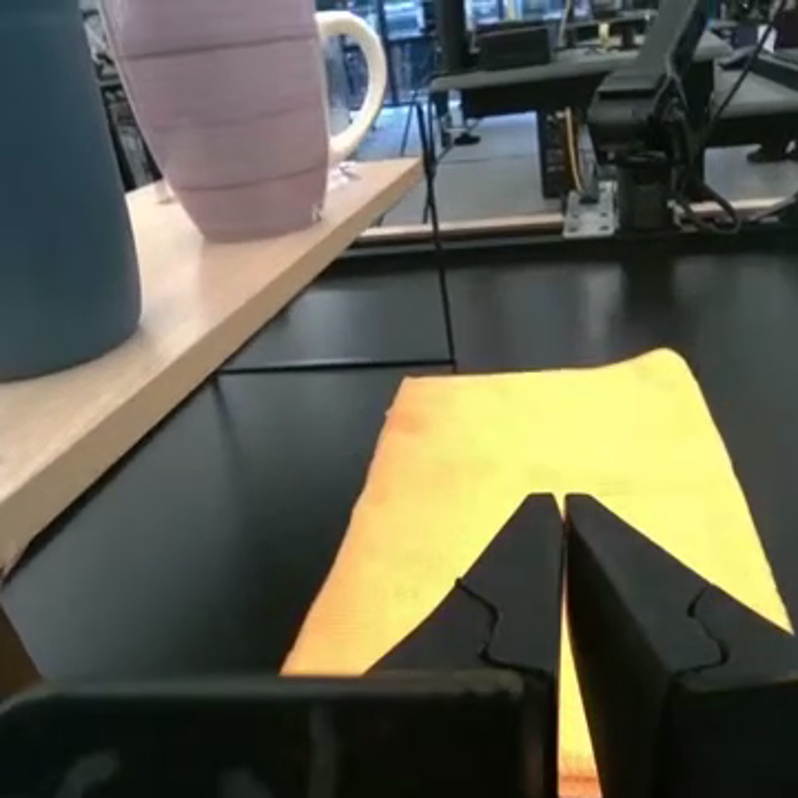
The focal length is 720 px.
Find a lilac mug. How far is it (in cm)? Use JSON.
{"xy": [216, 56], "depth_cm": 27.2}
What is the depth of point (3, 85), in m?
0.169
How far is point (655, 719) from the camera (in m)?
0.062
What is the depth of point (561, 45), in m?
1.189
